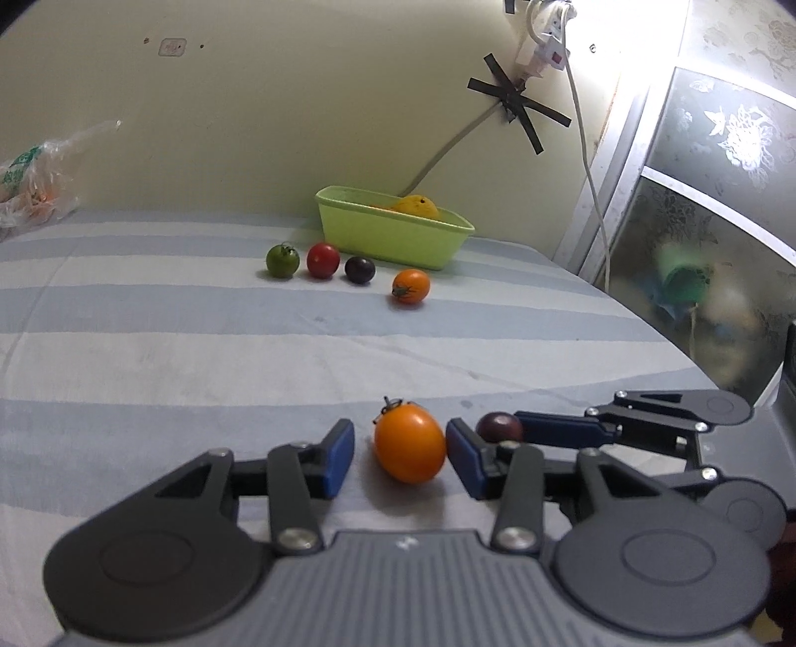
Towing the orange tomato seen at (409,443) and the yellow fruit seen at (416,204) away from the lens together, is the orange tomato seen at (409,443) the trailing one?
Yes
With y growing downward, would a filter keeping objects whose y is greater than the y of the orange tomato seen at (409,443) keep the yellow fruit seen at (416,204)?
No
